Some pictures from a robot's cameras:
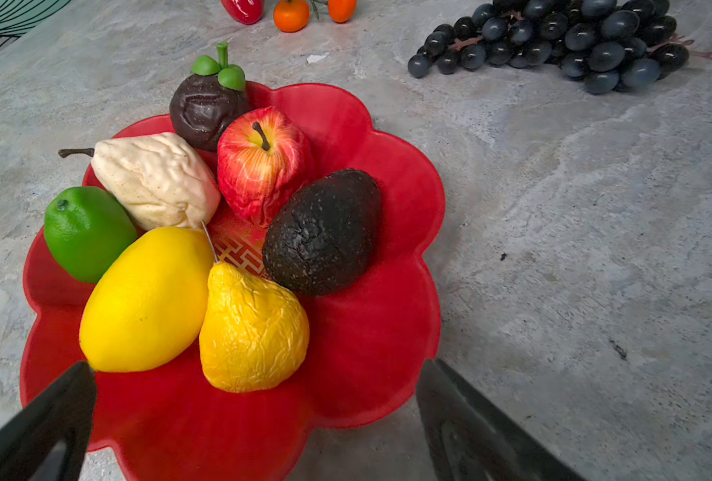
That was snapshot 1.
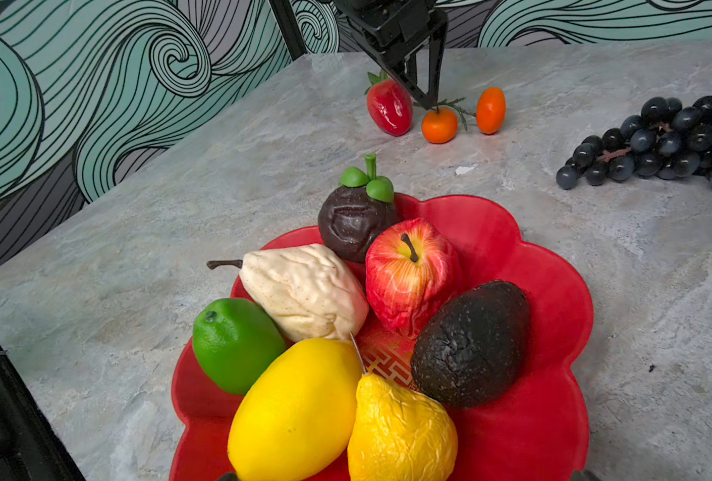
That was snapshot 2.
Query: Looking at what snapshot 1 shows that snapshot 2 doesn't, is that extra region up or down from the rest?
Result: Down
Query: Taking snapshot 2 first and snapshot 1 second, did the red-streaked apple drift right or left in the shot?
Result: Left
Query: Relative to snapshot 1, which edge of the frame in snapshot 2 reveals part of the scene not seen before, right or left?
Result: Left
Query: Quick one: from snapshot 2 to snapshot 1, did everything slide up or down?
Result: Up
